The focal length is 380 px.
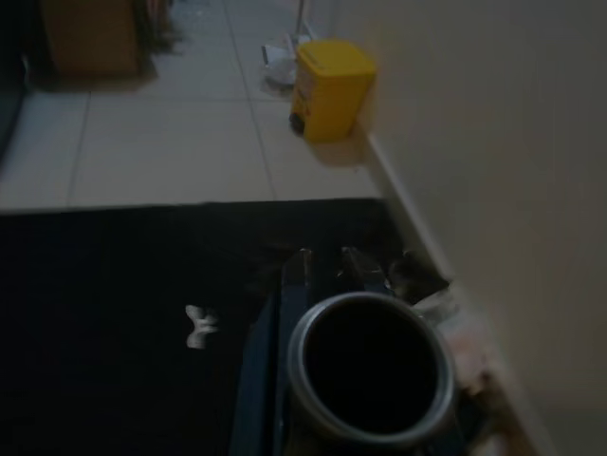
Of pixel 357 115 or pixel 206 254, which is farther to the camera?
pixel 357 115

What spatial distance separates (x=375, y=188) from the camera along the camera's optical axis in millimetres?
1234

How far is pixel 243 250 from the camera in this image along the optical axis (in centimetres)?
98.8

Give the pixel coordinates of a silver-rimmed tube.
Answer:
(372, 382)

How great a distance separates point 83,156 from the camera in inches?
43.69

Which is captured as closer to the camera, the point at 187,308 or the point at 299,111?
the point at 187,308

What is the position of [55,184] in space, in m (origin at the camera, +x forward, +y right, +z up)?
(1.024, -0.667, 0.125)

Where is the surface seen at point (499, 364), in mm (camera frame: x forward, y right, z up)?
(818, 425, -287)

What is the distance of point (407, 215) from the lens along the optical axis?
1076mm

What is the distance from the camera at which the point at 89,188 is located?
1.04 metres

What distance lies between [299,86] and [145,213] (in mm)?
650

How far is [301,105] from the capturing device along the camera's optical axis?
129.8 cm

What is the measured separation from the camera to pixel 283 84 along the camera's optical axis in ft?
4.87

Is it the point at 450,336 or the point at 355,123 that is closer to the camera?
the point at 450,336

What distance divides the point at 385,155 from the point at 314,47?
0.42 m

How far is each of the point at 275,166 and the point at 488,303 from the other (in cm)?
73.1

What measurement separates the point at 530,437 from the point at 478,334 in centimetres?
21.1

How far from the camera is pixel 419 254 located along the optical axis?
40.73 inches
